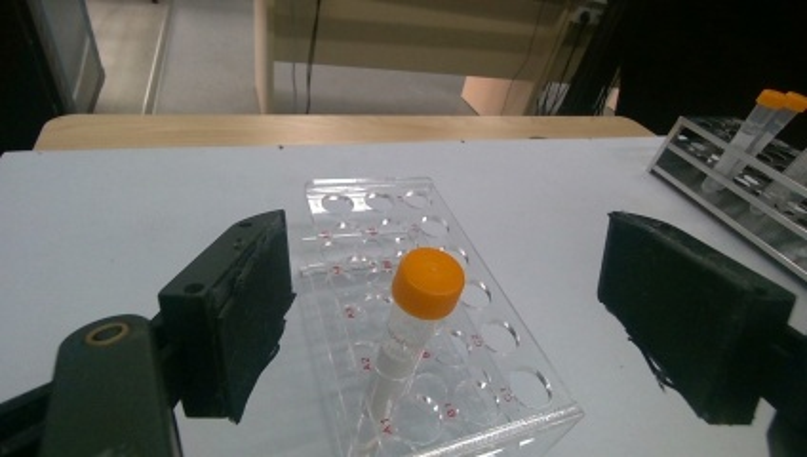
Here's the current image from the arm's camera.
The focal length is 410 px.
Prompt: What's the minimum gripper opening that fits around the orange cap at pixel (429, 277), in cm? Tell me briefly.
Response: 2.0 cm wide.

